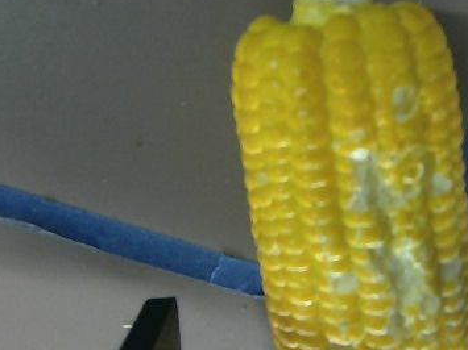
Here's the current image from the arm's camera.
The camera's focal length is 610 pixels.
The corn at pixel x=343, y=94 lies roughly 68mm from the fingertips.
